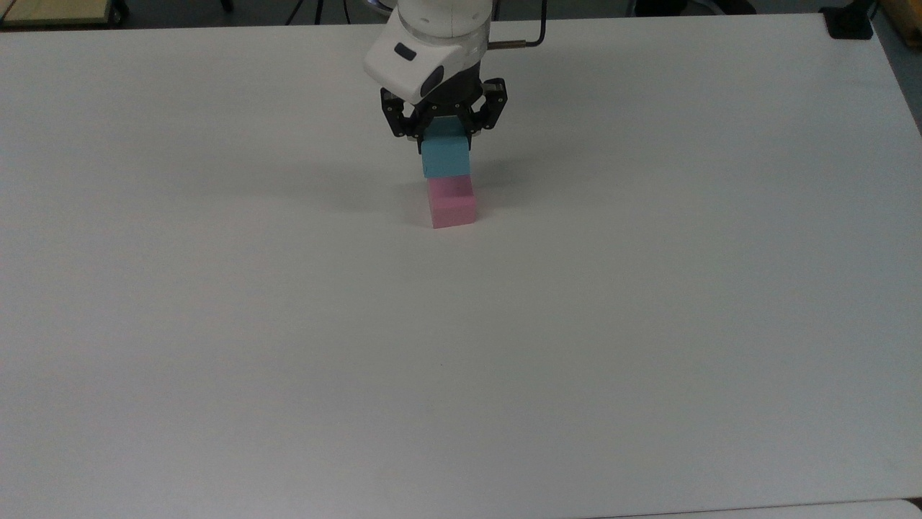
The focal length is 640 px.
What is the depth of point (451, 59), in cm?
59.0
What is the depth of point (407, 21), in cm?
57.8
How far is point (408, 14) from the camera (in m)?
0.571
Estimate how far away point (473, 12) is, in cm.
56.2
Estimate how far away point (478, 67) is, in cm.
65.2
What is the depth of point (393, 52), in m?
0.585
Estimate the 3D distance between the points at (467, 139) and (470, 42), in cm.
19.1
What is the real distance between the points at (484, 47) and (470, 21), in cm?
4.9
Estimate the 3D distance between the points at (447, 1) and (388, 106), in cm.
17.8
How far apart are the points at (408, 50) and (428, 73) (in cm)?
2.9
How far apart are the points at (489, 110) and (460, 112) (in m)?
0.036
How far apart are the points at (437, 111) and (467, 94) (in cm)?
5.1
